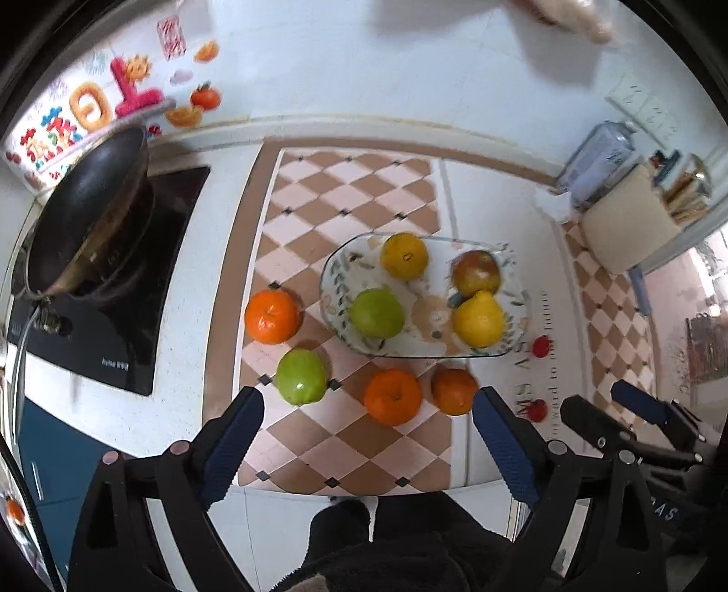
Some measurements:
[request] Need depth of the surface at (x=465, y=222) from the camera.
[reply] Estimated at 40.5 centimeters.
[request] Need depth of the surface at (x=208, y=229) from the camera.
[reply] Estimated at 36.6 centimeters.
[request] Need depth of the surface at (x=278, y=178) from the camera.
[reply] Estimated at 40.3 centimeters.
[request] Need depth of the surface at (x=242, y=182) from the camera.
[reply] Estimated at 39.6 centimeters.
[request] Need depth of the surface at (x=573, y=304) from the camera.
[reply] Estimated at 38.1 centimeters.
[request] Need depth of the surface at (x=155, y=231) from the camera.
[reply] Estimated at 35.3 centimeters.
